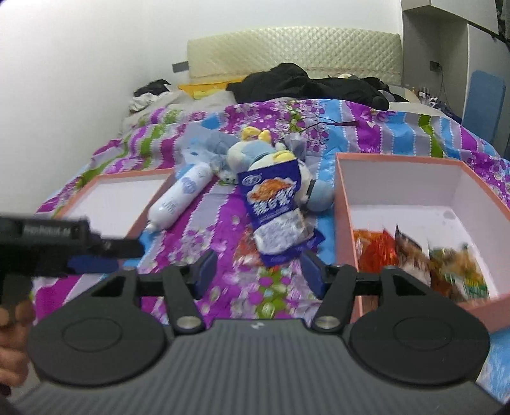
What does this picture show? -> A gripper faces a bed with a colourful cover, on which lie a plush toy, a white bottle, a snack packet and two pink-edged box pieces, one with packets inside.
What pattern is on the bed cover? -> It has a floral pattern with stripes in purple, white, blue and green.
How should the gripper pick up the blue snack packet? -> Pinch it gently to avoid crushing the contents.
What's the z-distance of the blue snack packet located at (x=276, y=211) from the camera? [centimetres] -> 40.4 cm
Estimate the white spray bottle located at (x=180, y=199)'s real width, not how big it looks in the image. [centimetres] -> 5.9 cm
